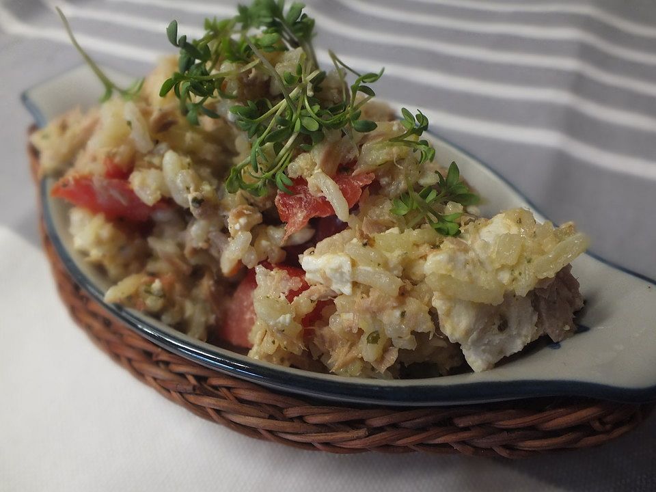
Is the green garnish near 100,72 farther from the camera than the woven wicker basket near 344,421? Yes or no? yes
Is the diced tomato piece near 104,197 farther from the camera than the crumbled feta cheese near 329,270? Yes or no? yes
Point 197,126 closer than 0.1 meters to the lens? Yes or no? no
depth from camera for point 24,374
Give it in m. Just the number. 0.267
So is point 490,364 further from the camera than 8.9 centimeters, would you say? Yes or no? yes
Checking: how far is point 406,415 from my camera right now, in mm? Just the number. 211
